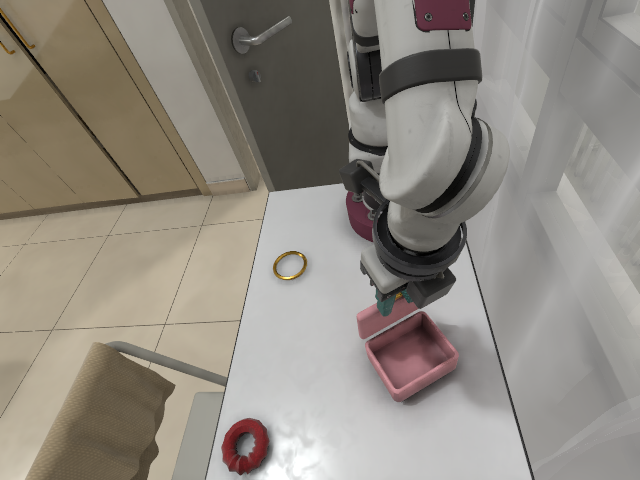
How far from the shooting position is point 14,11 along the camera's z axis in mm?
1410

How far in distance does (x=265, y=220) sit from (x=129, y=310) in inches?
49.23

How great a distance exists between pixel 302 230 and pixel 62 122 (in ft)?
5.724

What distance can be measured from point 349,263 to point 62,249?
212.4 cm

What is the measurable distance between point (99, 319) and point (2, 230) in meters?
1.336

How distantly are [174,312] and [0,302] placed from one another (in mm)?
1082

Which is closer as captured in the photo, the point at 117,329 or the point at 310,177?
the point at 310,177

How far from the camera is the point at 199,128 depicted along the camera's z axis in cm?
177.3

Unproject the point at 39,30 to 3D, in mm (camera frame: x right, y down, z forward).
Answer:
(-1162, -868, 1459)

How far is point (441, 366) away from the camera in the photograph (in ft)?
1.470

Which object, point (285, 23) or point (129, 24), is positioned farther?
point (129, 24)

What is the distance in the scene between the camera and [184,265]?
1.780 metres

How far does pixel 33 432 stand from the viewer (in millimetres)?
1357

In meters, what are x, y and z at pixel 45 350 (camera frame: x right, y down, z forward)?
(-1.252, 0.504, 1.606)

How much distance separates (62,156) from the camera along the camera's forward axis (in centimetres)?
194.8

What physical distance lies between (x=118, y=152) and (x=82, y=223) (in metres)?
0.612

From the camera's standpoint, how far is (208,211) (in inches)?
79.68

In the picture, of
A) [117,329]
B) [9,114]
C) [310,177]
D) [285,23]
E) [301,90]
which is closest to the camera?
[285,23]

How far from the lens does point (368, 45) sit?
1.386ft

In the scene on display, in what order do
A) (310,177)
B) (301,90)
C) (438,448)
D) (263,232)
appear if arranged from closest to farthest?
(438,448)
(263,232)
(301,90)
(310,177)

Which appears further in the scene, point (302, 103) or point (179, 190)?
point (179, 190)

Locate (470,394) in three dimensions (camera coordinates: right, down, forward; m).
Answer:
(0.196, 0.201, 0.459)

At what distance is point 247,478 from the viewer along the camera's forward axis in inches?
17.64
